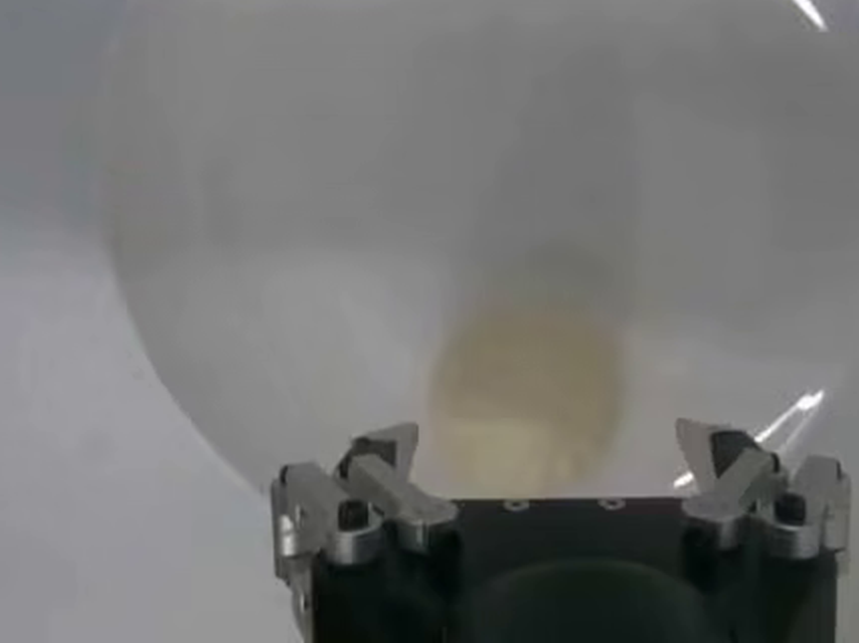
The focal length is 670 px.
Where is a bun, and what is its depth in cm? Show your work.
Location: (524, 386)
Edges: (431, 400), (622, 400)
Apparent size = 622 − 431 = 191 px
Actual size ≈ 8.3 cm
Depth = focal length × actual size / apparent size = 670 × 8.3 / 191 = 29.1 cm
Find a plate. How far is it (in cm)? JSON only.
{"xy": [373, 165], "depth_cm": 26.3}
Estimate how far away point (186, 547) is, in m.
0.27
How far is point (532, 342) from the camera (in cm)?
28.2
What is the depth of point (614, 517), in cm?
15.7
